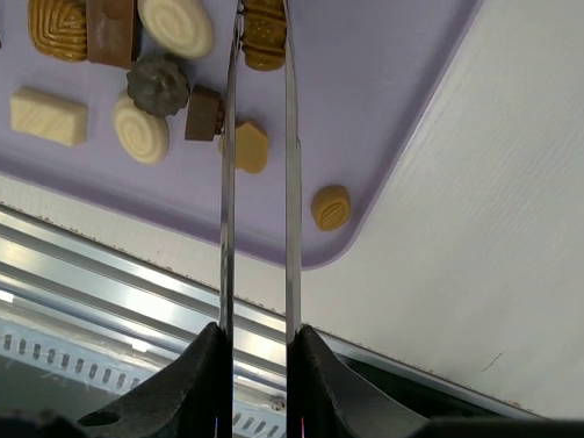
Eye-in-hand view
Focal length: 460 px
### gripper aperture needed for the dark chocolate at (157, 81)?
approx. 1.1 inches

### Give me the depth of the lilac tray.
approx. 8.7 inches

